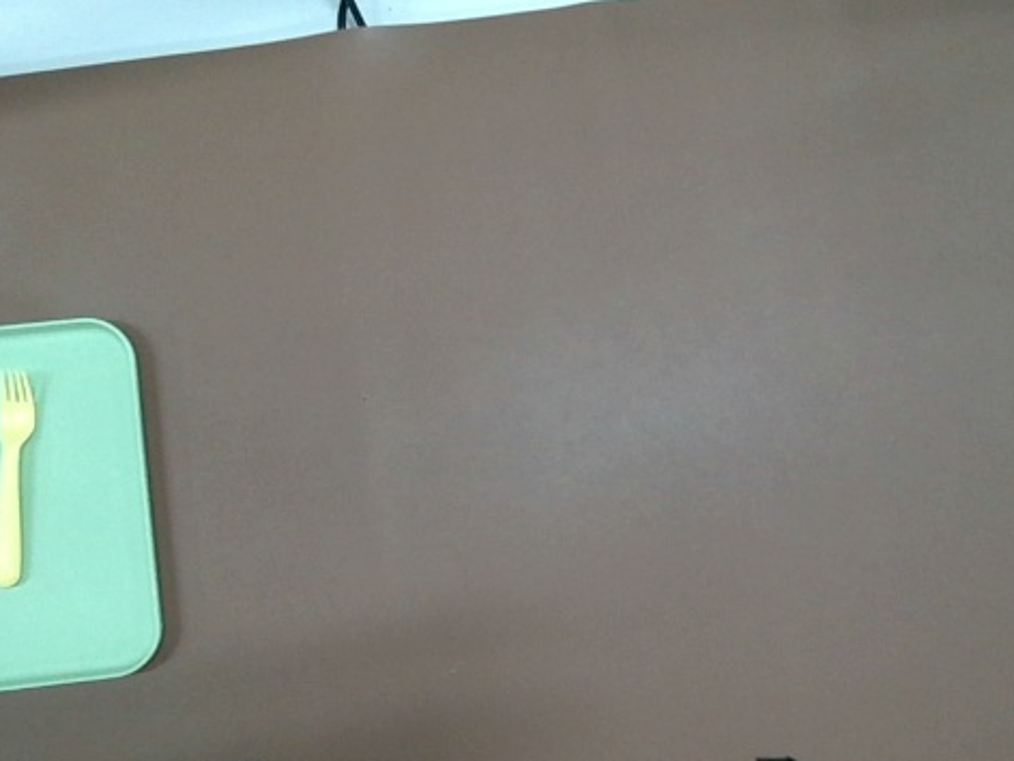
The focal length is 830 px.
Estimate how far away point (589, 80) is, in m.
0.650
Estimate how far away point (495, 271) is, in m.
0.640
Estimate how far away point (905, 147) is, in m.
0.663
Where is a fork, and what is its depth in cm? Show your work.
Location: (11, 480)
Edges: (7, 585), (19, 371)
Apparent size = √((19 - 7)² + (585 - 371)²) = 214 px
Real size ≈ 15.8 cm
Distance from the camera = focal length · real size / apparent size = 830 · 15.8 / 214 = 61.3 cm
